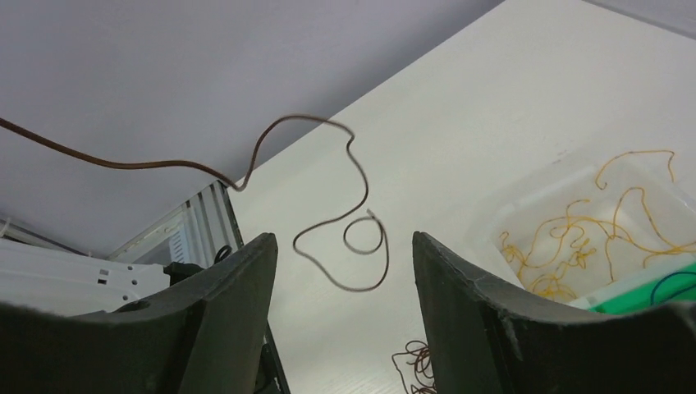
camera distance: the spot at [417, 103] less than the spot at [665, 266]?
no

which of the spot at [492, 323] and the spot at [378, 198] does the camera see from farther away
The spot at [378, 198] is the more distant one.

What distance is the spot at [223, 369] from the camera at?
8.7 cm from the camera.

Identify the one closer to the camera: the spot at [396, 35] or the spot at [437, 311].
The spot at [437, 311] is nearer the lens.

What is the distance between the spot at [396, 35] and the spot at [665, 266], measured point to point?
Approximately 55.5 cm.

